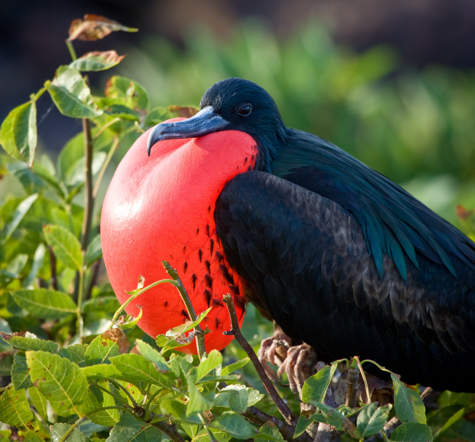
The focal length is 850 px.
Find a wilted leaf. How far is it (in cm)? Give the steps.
Position in the image: (94, 28)
Edge pixels: (69, 30), (137, 29)
Size in the image = √((137 − 69)² + (30 − 29)²) = 68 px
True size ≈ 7.2 cm
Depth = focal length × true size / size in the image = 850 × 7.2 / 68 = 90.0 cm
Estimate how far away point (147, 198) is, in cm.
80.6
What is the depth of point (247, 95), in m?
0.917
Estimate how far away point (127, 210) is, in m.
0.811
